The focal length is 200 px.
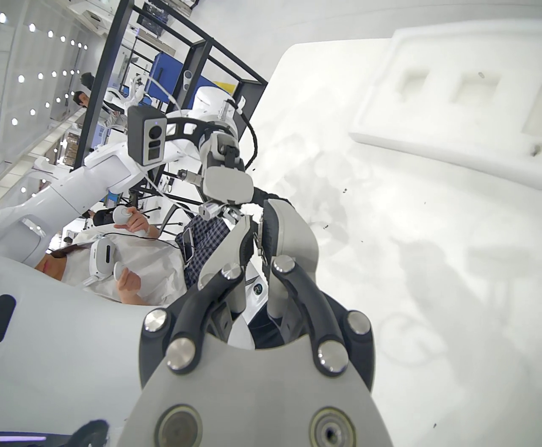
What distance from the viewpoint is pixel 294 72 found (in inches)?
23.50

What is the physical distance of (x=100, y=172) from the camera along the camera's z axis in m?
0.428

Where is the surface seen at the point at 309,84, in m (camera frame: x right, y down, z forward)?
(0.116, -0.357, 0.539)

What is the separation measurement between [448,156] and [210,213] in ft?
1.089

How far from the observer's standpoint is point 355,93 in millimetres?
427

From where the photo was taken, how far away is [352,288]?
14.02 inches

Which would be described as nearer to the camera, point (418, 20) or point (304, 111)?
point (304, 111)

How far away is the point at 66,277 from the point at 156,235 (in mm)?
370

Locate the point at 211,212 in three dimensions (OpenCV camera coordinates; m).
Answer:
(-0.060, -0.003, 0.222)

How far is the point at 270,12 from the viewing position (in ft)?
6.525

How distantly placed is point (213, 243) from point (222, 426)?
2.589ft

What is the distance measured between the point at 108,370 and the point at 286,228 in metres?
0.378

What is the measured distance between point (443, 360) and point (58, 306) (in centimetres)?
56.5

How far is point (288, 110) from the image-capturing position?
58.3 centimetres

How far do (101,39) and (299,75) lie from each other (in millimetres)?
7220

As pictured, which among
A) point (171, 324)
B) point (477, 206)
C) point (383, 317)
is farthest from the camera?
point (383, 317)

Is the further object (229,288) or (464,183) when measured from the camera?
(464,183)

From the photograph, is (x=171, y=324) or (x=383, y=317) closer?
(x=171, y=324)

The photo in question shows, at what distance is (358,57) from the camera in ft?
1.429

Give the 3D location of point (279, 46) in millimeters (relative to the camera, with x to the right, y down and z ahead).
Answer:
(117, -1494, 1729)

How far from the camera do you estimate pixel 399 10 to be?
97.8cm

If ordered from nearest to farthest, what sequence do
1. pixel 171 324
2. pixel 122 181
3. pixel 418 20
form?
pixel 171 324 < pixel 122 181 < pixel 418 20

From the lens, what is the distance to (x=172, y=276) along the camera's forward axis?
0.851 meters
